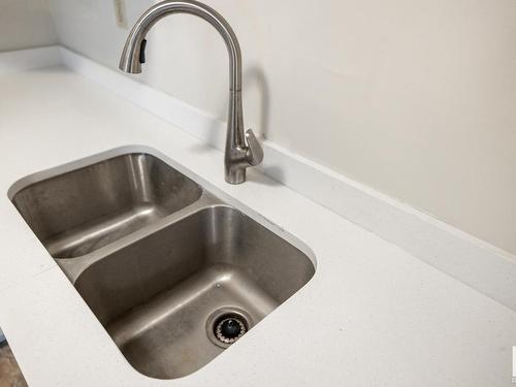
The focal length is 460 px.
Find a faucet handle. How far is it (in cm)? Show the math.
Location: (253, 149)
Endpoints: (249, 129), (256, 164)
Apparent span = sqrt((256 - 249)**2 + (164 - 129)**2) = 36 px
Actual span ~ 8.1 cm
Depth = focal length * actual span / apparent span = 460 * 8.1 / 36 = 103.5 cm
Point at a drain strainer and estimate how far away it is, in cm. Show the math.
Location: (227, 326)
Endpoints: (207, 335), (248, 315)
Apparent span = sqrt((248 - 207)**2 + (335 - 315)**2) = 46 px
Actual span ~ 10.4 cm
Depth = focal length * actual span / apparent span = 460 * 10.4 / 46 = 104.0 cm
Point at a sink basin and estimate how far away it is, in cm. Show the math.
Location: (160, 258)
Endpoints: (18, 182), (267, 314)
Apparent span = sqrt((267 - 18)**2 + (314 - 182)**2) = 282 px
Actual span ~ 67.0 cm
Depth = focal length * actual span / apparent span = 460 * 67.0 / 282 = 109.3 cm
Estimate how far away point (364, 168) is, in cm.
96.0
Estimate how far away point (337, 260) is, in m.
0.917
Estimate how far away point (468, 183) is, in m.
0.830
